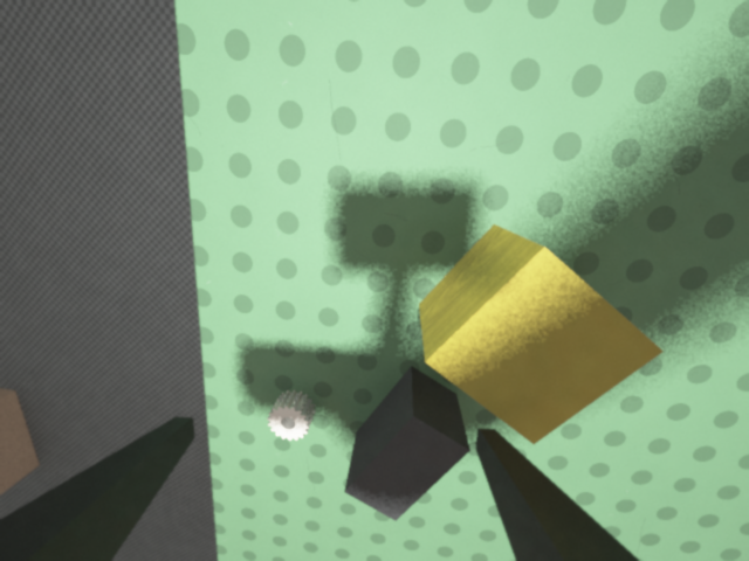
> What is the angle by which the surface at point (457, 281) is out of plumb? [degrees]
0
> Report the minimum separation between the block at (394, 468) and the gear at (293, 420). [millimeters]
28
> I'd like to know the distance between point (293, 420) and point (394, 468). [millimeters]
71
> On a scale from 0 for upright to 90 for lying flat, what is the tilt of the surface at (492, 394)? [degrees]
90
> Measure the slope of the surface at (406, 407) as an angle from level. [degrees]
90
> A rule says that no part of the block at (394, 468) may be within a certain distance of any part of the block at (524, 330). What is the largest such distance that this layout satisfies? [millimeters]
28
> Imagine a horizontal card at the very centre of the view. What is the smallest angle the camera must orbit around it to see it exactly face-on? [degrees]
19
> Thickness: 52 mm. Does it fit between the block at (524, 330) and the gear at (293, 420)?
Yep
